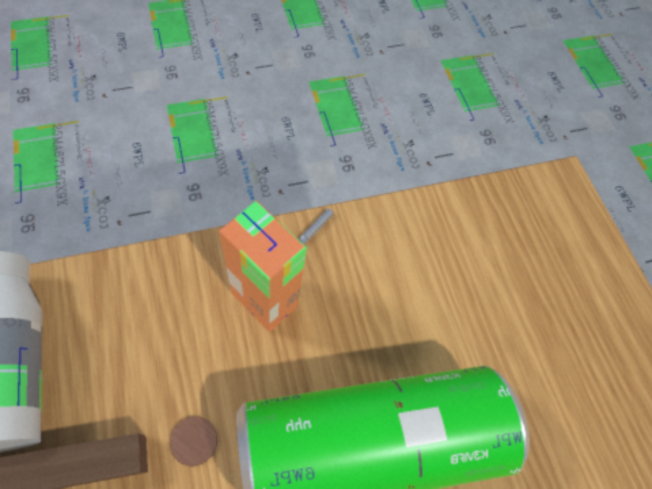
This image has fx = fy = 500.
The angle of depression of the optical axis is 64°.
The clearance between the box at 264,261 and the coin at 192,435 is 2.3 in.
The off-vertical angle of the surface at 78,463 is 90°.
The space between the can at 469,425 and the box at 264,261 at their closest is 1.6 in.
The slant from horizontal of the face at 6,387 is 40°.
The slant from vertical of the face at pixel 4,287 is 49°.
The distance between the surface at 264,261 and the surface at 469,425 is 4.7 in.
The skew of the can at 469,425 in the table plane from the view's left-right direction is 10°.
